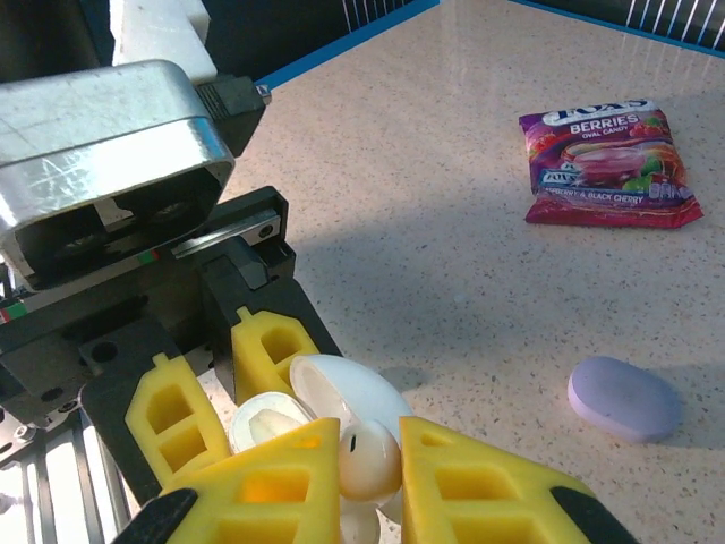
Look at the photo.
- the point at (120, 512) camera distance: 11.9 in
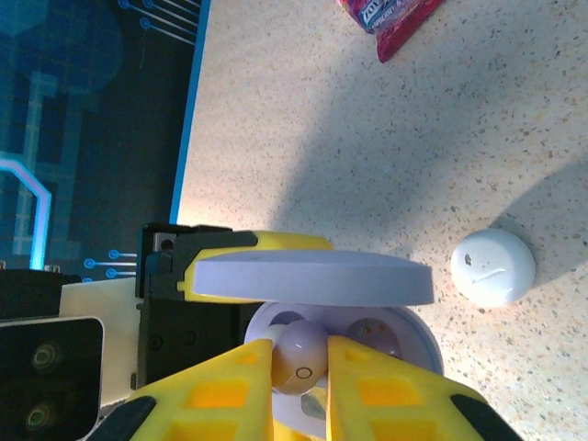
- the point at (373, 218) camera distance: 12.7 in
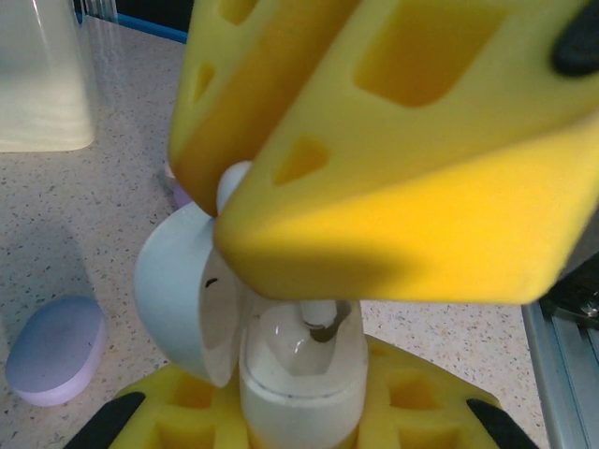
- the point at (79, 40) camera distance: 12.5 in
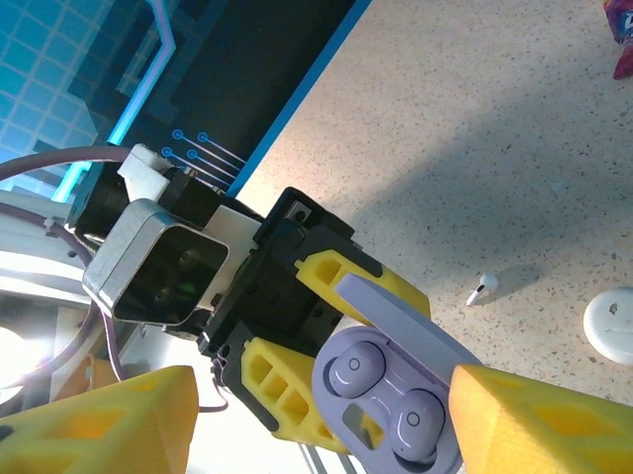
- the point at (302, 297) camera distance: 8.0 in
